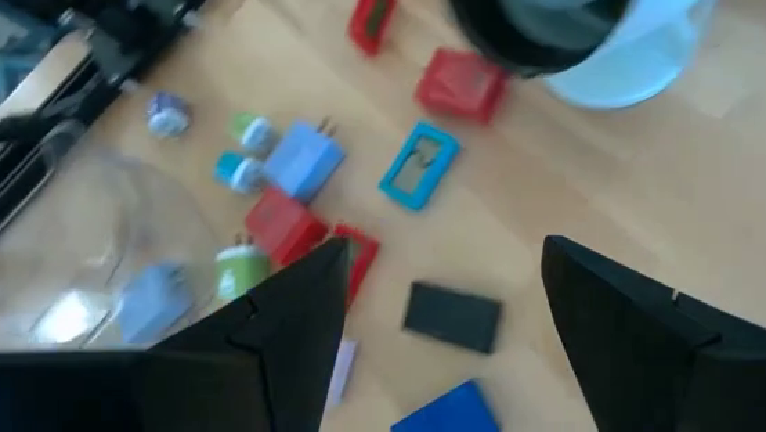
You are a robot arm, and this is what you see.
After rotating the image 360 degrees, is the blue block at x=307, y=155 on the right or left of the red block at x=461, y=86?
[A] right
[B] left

B

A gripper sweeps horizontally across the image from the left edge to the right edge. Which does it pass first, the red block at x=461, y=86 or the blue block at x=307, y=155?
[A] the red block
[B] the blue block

B

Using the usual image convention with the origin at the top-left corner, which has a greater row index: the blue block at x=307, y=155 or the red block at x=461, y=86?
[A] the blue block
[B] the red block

A

